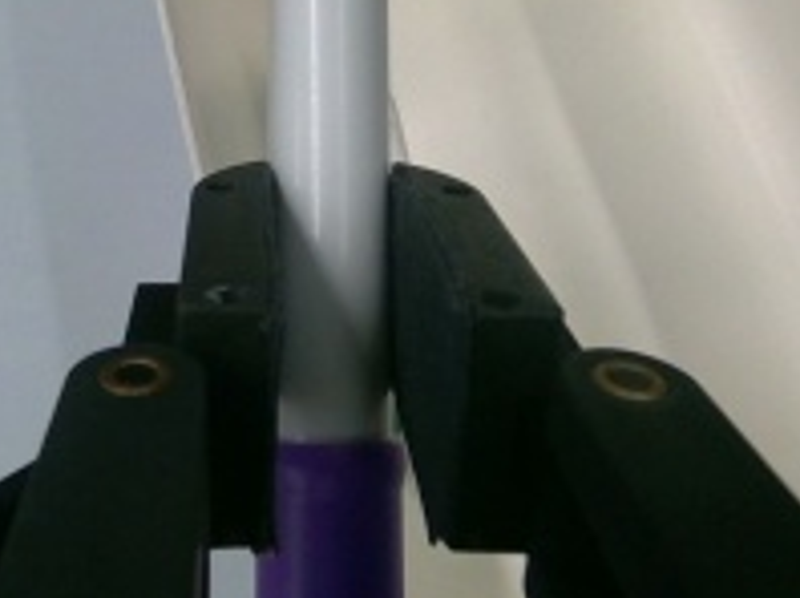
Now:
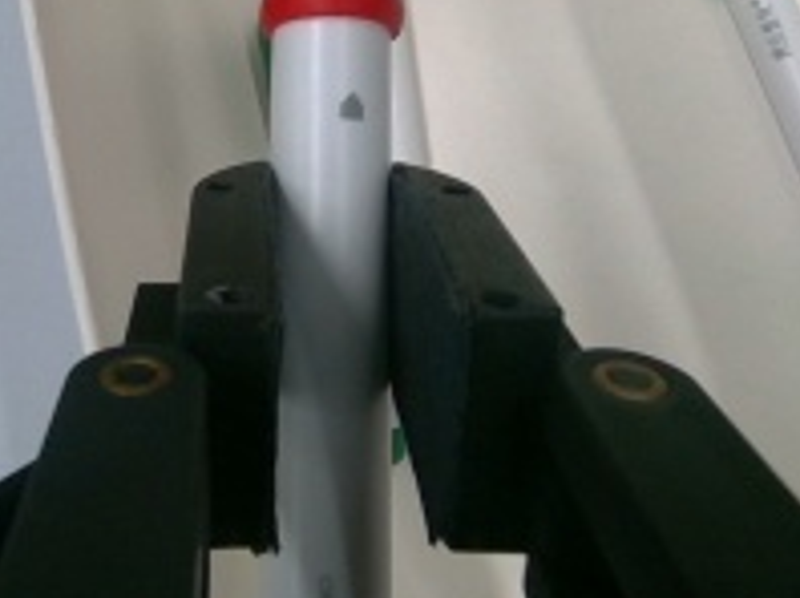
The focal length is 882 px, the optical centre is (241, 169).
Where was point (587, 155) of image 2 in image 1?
[559, 175]
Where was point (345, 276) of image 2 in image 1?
moved
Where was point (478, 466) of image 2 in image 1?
on the gripper
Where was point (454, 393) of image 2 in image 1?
on the gripper
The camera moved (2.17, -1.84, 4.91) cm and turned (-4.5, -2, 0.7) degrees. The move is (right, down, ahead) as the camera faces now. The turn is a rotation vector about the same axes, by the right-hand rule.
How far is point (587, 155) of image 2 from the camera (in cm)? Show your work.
In image 1: (559, 175)
Lens distortion: small
Corrected for the turn = (559, 175) rotated by (4.5, 2, -0.7) degrees = (595, 101)
Shift in y = 101 - 155 = -54 px
Pixels from centre = 101 - 169 = -68 px
Depth = (focal length · move down - pixels from centre · move ahead) / shift = (882 · (-1.84) - (-68) · 4.91) / (-54) = (-1622.88 - (-333.88)) / (-54) = -1289 / (-54) = 23.9 cm
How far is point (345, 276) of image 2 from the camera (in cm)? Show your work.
In image 1: it moved, so can't triangulate
Estimated depth ≈ 9.2 cm
